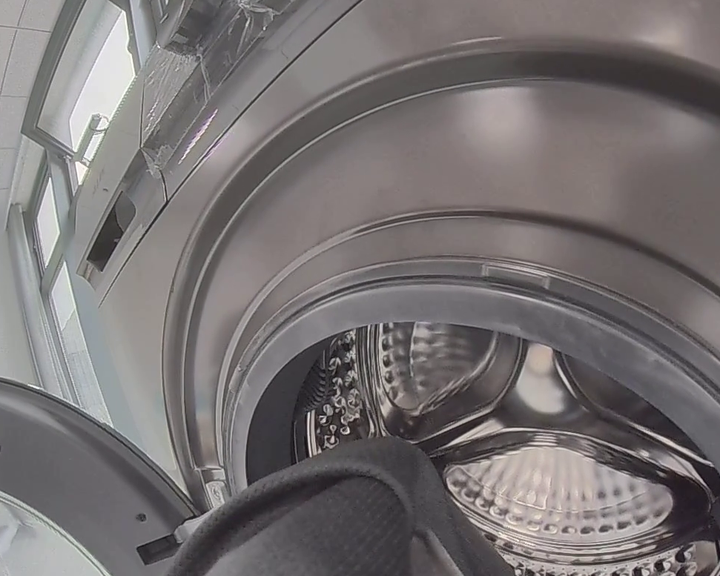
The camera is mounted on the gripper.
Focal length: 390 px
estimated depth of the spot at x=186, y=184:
20.5 cm.
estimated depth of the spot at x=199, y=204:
20.4 cm.
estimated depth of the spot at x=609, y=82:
9.0 cm.
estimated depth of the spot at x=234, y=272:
20.7 cm.
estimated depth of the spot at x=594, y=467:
36.0 cm.
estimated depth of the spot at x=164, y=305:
25.0 cm.
